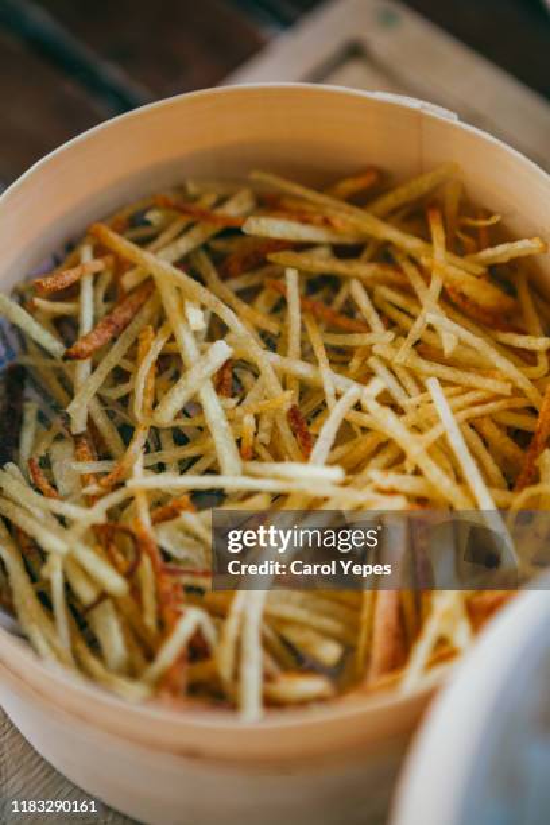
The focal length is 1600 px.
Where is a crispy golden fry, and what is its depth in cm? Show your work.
Pixel: (322, 310)
Endpoints: (266, 282), (368, 330)
Span in the image = √((368 - 266)² + (330 - 282)²) = 113 px
Real span ≈ 3.7 cm
Depth = focal length · real span / span in the image = 1600 · 3.7 / 113 = 52.4 cm
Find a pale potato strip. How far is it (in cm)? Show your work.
Pixel: (109, 363)
Endpoints: (72, 430), (154, 298)
Span in the image = √((154 - 72)² + (430 - 298)²) = 155 px
Real span ≈ 5.1 cm
Depth = focal length · real span / span in the image = 1600 · 5.1 / 155 = 52.6 cm
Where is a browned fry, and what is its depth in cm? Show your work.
Pixel: (161, 576)
Endpoints: (139, 521), (177, 620)
Span in the image = √((177 - 139)² + (620 - 521)²) = 106 px
Real span ≈ 3.1 cm
Depth = focal length · real span / span in the image = 1600 · 3.1 / 106 = 46.8 cm
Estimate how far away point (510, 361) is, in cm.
51.1
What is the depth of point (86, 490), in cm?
48.5
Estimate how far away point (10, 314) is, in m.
0.525
